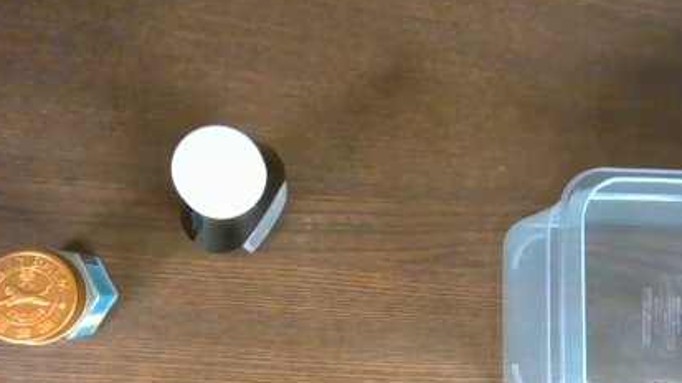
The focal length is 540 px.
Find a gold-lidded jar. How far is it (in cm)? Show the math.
Position in the image: (30, 301)
Edges: (31, 251), (31, 344)
Size in pixels = 344 − 251 = 93 px
Real size ≈ 3.8 cm
Distance = focal length × real size / size in pixels = 540 × 3.8 / 93 = 22.1 cm
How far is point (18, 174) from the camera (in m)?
0.27
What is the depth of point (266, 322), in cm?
28.5
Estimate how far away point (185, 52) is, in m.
0.29
